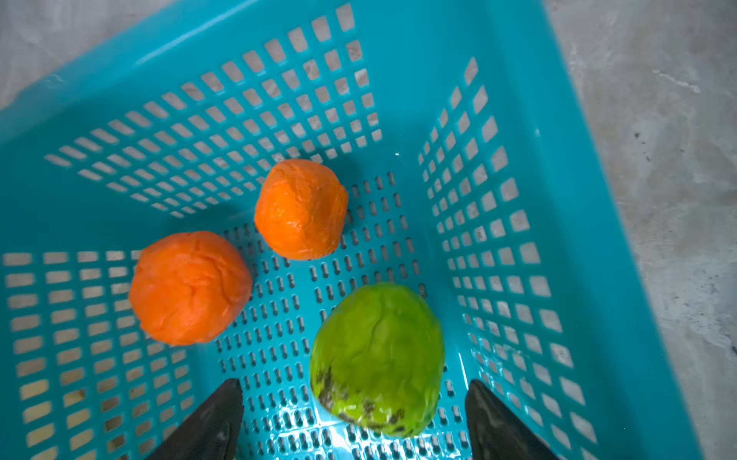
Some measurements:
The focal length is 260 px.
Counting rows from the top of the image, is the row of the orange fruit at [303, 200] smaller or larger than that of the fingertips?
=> Smaller.
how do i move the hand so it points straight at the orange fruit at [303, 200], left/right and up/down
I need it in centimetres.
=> 3 centimeters to the left, 4 centimeters up.
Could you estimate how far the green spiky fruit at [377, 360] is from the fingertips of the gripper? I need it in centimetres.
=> 2 centimeters.
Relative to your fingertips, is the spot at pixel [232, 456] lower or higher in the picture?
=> Lower.
